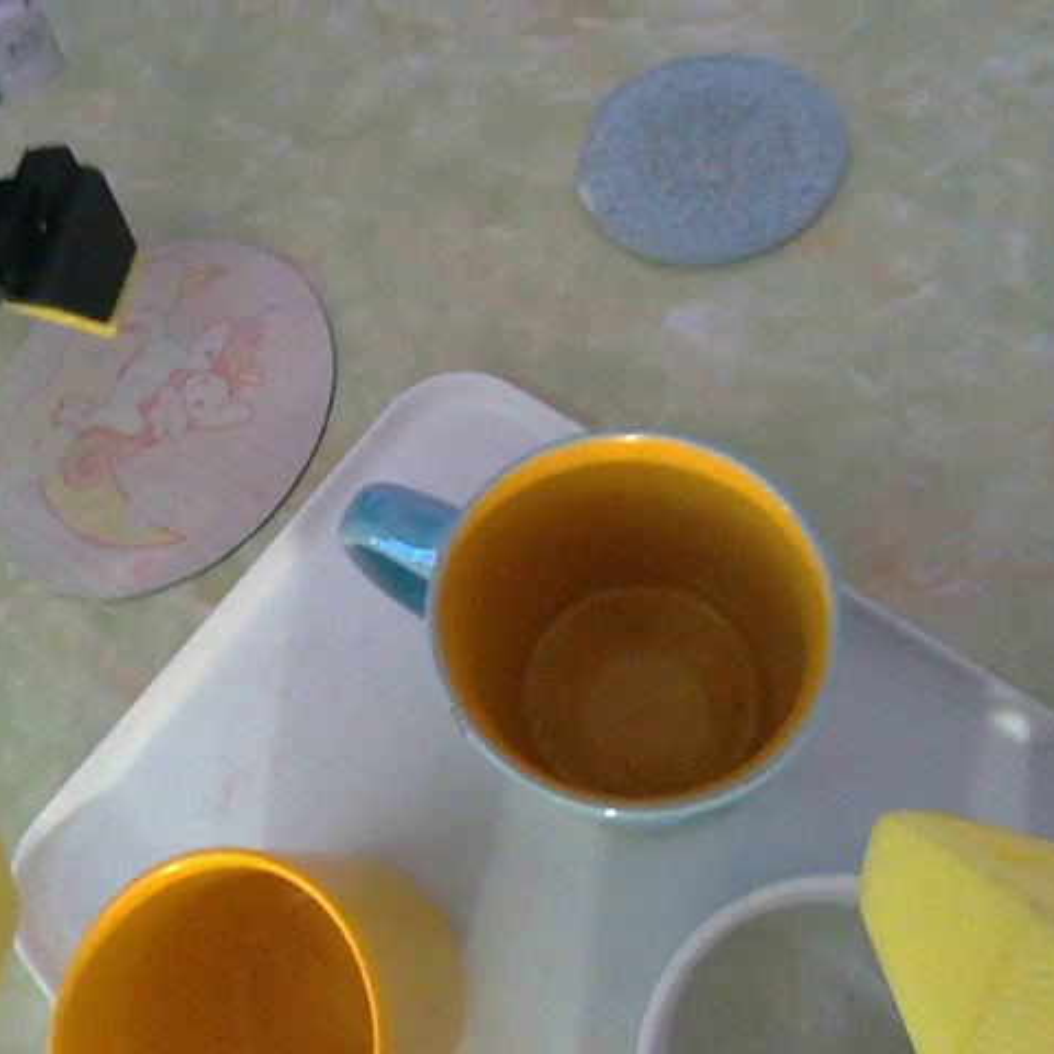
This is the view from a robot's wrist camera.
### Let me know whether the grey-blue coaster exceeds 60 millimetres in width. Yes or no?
yes

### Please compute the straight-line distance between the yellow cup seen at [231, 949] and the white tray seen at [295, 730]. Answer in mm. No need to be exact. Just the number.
75

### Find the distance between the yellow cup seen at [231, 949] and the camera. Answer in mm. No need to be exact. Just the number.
264

